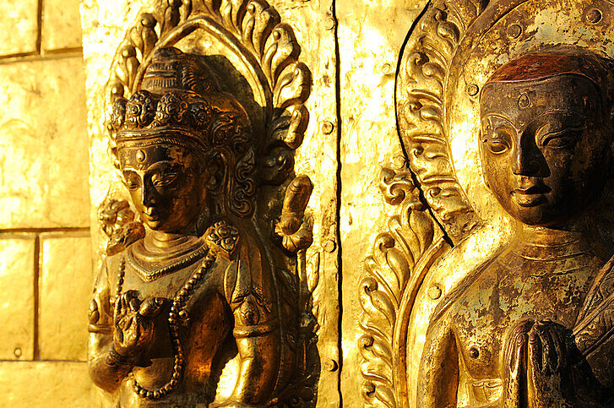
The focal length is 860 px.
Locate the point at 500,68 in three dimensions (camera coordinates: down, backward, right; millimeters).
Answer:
(-352, -2230, 500)

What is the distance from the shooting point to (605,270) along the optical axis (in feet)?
6.81

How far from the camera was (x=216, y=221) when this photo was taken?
2532 mm

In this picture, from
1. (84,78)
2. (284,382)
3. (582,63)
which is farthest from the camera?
(84,78)

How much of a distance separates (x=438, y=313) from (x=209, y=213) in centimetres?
75

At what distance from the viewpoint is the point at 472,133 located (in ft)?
7.64

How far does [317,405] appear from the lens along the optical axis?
247 cm

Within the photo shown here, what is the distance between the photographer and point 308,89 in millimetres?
2553

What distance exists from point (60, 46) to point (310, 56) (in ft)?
3.29

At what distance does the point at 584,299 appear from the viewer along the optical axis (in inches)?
81.1

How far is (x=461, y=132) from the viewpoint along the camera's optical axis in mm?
2346

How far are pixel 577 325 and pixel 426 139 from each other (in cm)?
66

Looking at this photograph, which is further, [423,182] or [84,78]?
[84,78]

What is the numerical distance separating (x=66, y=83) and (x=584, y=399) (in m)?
2.02

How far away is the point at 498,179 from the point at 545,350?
1.45ft

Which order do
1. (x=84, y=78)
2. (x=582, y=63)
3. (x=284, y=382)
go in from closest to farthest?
(x=582, y=63) < (x=284, y=382) < (x=84, y=78)

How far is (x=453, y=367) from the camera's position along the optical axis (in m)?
2.21

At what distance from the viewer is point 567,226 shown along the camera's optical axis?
2.13 meters

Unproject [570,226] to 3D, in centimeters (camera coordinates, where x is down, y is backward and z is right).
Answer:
(6, -213, 65)

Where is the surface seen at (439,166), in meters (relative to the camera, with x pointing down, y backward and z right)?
(-0.10, -2.38, 0.37)

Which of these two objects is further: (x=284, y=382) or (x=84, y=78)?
(x=84, y=78)

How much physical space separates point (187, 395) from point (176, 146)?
2.35 ft
